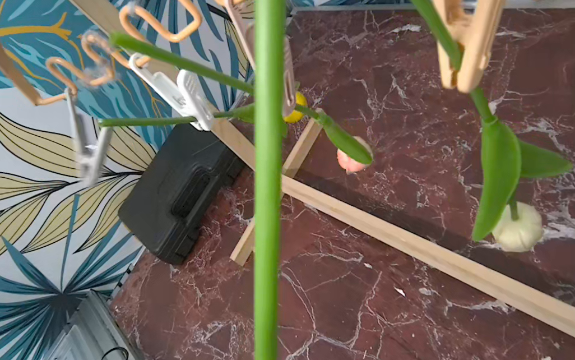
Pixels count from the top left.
Please tell me the depth of point (567, 220) as seen from the camera. Tell me briefly.
Roughly 411 millimetres from the viewpoint.
From where this photo was taken, how far away is point (153, 233)? Tell me briefly.
642 millimetres from the camera.
Can you tell if point (161, 147) is more than 1000 millimetres away from the camera? Reply YES or NO.
NO
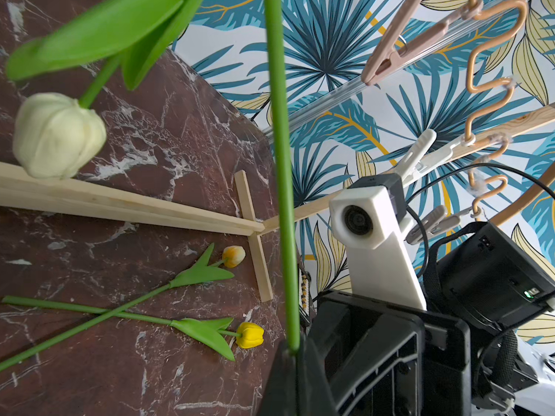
Please tell me the depth of the yellow-orange tulip at (233, 256) as seen from the camera. Tell me briefly.
Roughly 430 millimetres from the viewpoint.
From where this photo was taken, how far away is point (193, 81)? Tell me briefly.
567 millimetres from the camera.
Can you tell if point (536, 222) is more than 1300 millimetres away from the camera? Reply YES or NO.
NO
